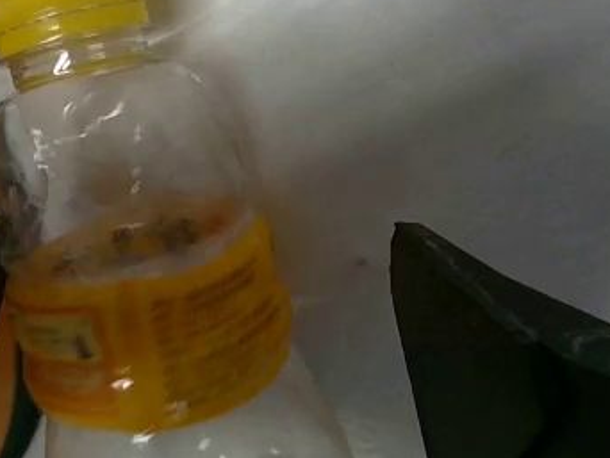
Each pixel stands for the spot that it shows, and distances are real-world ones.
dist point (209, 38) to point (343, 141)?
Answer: 3.7 cm
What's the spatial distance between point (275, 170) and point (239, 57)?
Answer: 2.7 cm
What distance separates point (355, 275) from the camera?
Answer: 16.6 cm
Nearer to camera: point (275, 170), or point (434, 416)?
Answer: point (434, 416)
